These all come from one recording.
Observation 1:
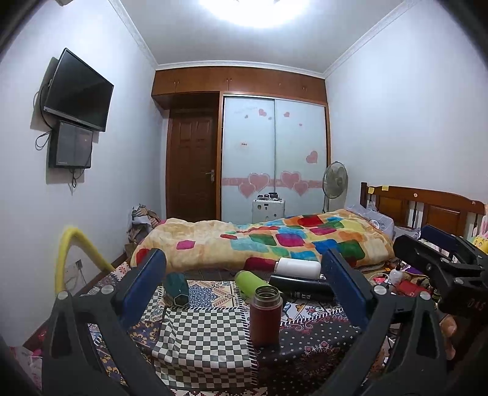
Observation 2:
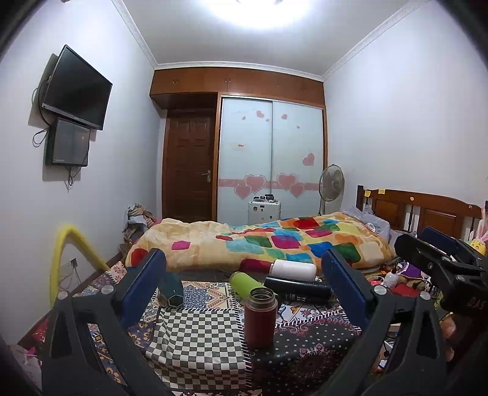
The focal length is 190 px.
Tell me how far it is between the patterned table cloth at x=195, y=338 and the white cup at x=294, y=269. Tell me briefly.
Around 0.34 m.
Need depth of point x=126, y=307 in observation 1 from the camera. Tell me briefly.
It's about 0.06 m away.
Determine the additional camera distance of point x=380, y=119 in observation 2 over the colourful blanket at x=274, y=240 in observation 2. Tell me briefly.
0.30 m behind.
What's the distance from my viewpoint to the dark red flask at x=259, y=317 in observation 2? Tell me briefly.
Roughly 0.27 m from the viewpoint.
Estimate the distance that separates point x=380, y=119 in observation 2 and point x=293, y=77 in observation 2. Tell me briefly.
About 1.52 m apart.
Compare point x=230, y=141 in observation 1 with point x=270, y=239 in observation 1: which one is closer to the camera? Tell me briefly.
Point x=270, y=239 in observation 1 is the nearer one.
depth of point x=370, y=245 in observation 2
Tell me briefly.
Approximately 0.95 m.
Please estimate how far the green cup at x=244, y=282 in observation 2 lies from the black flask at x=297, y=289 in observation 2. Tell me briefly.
Around 0.14 m, point to point.
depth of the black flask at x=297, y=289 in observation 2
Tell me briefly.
The depth is 0.44 m.
